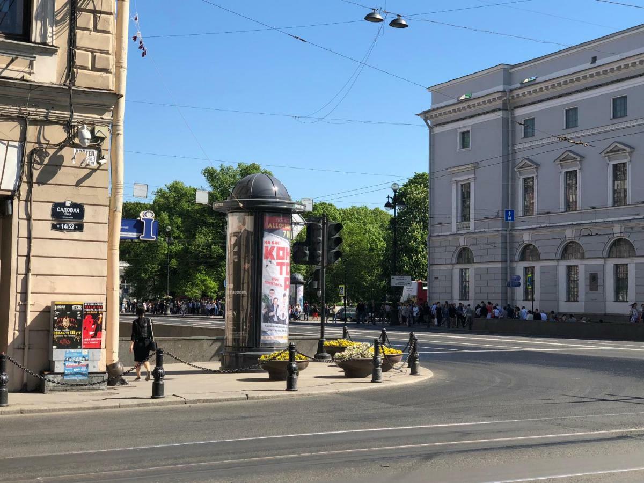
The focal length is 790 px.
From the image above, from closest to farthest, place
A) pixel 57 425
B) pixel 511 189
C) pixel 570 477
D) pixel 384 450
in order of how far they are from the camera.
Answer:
pixel 570 477
pixel 384 450
pixel 57 425
pixel 511 189

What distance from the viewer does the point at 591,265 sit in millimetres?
47062

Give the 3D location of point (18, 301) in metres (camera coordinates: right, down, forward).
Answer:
(-5.70, 1.12, 14.86)

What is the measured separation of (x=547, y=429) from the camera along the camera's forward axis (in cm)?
1094

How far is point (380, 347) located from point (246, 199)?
4855mm

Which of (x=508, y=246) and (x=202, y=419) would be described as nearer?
(x=202, y=419)

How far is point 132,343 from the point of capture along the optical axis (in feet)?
58.2

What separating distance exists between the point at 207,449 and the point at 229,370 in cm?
915

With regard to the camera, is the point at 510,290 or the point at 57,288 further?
the point at 510,290

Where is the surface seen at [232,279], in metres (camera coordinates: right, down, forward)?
(-2.22, 0.95, 19.53)

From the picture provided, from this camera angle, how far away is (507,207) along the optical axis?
174ft

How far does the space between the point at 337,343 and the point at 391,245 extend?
57.5m

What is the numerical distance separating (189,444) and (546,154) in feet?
146

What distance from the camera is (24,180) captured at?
15.0 metres

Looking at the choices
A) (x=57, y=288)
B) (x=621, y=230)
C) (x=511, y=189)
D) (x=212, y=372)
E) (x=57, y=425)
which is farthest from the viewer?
(x=511, y=189)

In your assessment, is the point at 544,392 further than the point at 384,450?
Yes

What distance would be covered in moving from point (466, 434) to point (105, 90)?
966 centimetres

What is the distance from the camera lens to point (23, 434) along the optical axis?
415 inches

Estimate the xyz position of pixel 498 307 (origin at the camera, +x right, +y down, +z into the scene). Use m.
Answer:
(11.51, 4.28, 51.50)

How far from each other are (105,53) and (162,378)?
21.5 ft

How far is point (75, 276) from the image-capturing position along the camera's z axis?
15336mm

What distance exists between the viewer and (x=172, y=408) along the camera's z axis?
13531 millimetres

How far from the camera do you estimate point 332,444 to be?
9.76 meters
